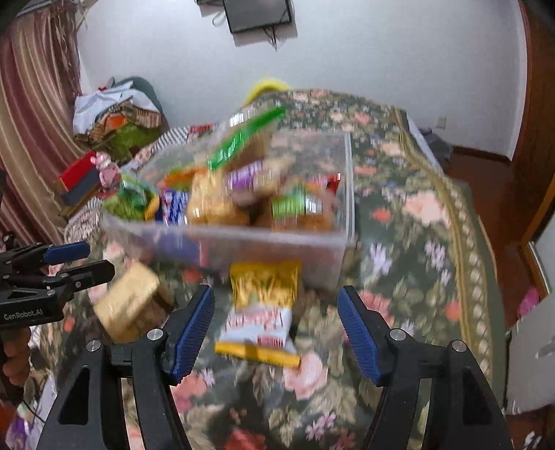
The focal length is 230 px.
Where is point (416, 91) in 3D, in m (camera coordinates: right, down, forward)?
(0.954, -0.932, 1.144)

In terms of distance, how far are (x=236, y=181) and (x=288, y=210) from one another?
0.04m

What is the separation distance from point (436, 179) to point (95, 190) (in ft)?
4.45

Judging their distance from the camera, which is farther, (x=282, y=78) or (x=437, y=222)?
(x=282, y=78)

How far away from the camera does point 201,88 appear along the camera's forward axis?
137.2 centimetres

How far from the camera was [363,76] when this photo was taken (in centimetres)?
117.6

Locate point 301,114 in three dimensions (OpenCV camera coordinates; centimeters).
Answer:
(6.8, -31.3, 58.7)

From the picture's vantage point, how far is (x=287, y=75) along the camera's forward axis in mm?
1260

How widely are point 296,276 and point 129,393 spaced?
0.602 feet

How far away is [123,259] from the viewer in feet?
0.84

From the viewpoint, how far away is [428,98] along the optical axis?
3.763ft

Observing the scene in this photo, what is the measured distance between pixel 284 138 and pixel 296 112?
0.41 meters

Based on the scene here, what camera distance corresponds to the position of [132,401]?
116mm

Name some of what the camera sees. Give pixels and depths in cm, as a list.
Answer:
- yellow-and-white foil snack packet (261, 314): 15.7 cm

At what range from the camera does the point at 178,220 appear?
0.731 feet

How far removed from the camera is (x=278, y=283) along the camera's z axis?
6.60 inches

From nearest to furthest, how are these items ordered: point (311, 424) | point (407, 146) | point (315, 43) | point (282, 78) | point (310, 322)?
point (311, 424)
point (310, 322)
point (407, 146)
point (315, 43)
point (282, 78)

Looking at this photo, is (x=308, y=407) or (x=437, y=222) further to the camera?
(x=437, y=222)
